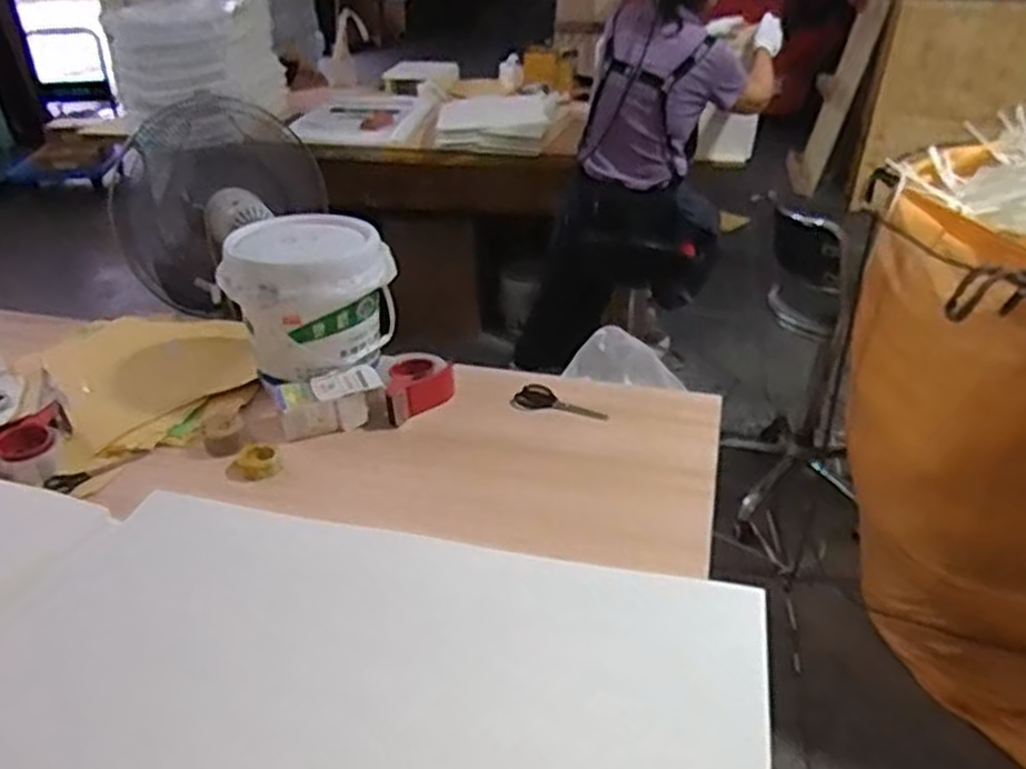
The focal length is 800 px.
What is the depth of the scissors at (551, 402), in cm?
137.3
